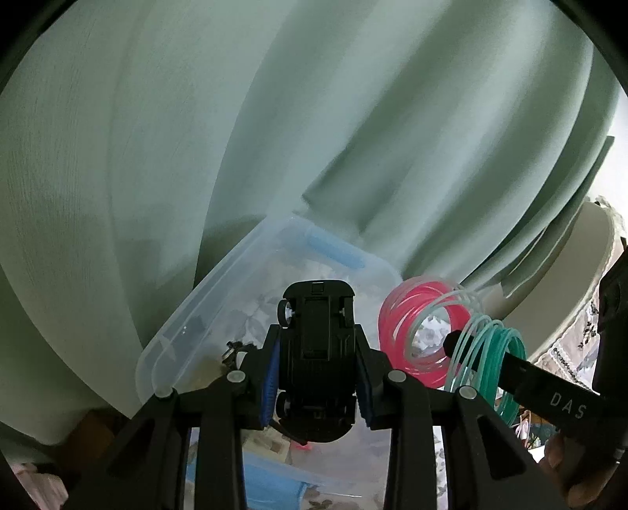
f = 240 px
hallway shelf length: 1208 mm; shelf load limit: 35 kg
What distance separates the spot at pixel (349, 456) from the camera?
26.1 centimeters.
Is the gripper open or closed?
Closed on an object
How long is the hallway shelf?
1208 mm
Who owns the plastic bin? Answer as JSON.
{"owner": null, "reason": "can't tell from the photo"}
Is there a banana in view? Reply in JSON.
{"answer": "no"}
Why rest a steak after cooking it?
Resting lets the juices redistribute so the meat stays moist when cut.
Depth check: is the spot at pixel (458, 297) in front of the black toy car at pixel (316, 353) from the camera's point of view? Answer yes or no.
No.
